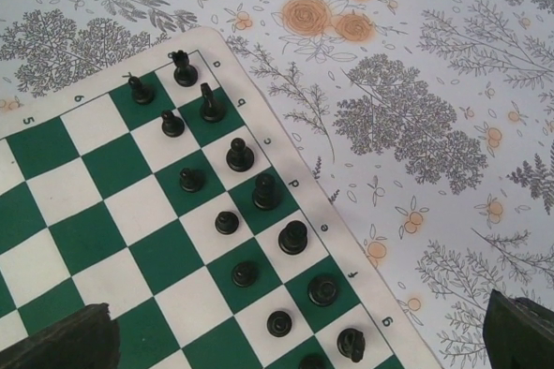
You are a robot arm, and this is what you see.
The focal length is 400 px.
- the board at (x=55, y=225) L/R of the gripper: left
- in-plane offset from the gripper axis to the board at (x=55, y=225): 168mm to the left; 67mm down
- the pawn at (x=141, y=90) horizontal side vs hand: left
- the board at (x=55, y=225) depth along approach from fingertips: 150mm
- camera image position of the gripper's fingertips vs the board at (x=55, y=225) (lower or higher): lower
